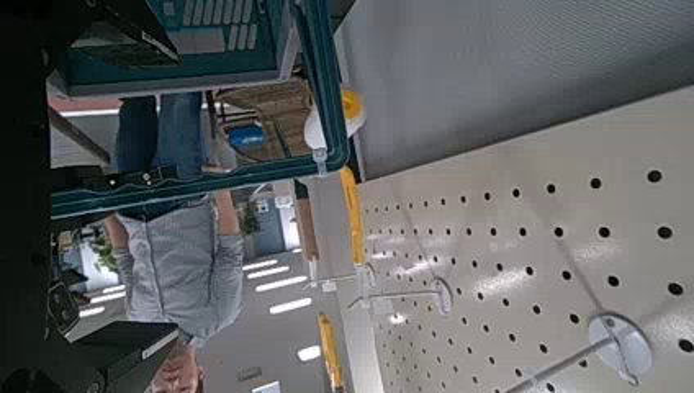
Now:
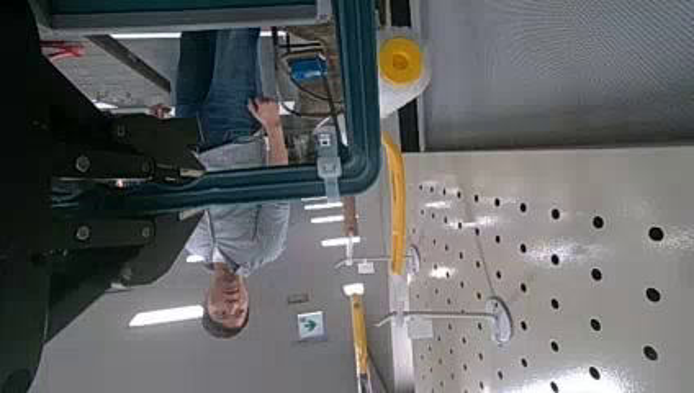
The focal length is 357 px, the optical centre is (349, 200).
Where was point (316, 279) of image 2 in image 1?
[269, 348]
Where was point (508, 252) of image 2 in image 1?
[439, 238]
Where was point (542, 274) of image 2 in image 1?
[464, 244]
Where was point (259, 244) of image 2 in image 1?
[214, 310]
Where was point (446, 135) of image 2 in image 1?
[380, 167]
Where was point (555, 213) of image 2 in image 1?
[464, 197]
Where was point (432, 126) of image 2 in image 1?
[369, 162]
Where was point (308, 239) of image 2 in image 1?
[258, 307]
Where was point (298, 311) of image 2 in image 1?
[252, 386]
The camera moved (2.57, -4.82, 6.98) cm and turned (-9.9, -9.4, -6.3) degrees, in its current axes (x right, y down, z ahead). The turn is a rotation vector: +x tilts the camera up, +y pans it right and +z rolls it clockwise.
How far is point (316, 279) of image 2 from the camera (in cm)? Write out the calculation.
In image 1: (269, 348)
Lens distortion: small
With the camera's turn undone = (269, 348) rotated by (9.9, 9.4, 6.3) degrees = (320, 272)
Parallax in y = 272 - 279 = -7 px, too small to triangulate
Depth by eye ≈ 346.5 cm
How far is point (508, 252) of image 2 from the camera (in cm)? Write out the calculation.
In image 1: (439, 238)
Lens distortion: small
With the camera's turn undone = (439, 238) rotated by (9.9, 9.4, 6.3) degrees = (502, 190)
Parallax in y = 190 - 252 = -62 px
Pixels from centre = 190 - 200 = -10 px
Depth = (focal length × move down - pixels from centre × move ahead) / parallax = (357 × (-4.82) - (-10) × 6.98) / (-62) = (-1720.74 - (-69.8)) / (-62) = -1650.94 / (-62) = 26.6 cm
